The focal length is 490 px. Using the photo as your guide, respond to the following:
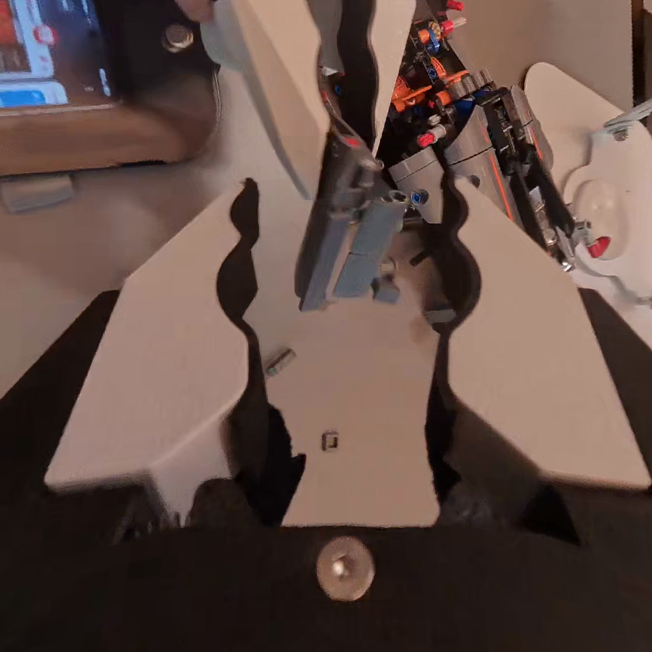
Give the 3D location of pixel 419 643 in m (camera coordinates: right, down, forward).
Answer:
(0.009, 0.028, 0.051)

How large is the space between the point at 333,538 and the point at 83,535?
0.029 metres

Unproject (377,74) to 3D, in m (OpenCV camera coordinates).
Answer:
(0.017, -0.081, 0.144)

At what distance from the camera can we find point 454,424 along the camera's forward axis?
7.5cm

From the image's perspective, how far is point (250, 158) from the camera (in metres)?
0.240

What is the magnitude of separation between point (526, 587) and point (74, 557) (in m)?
0.048

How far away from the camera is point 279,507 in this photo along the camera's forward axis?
0.247m

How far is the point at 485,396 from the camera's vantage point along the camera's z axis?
0.074 metres

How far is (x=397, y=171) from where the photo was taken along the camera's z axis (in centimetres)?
23.4

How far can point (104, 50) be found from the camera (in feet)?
0.633

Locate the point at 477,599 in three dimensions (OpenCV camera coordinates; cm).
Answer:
(1.5, 2.5, 5.3)

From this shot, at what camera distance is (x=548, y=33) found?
35.0cm

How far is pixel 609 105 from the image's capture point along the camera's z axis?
0.375 meters

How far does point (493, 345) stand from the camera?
81 millimetres
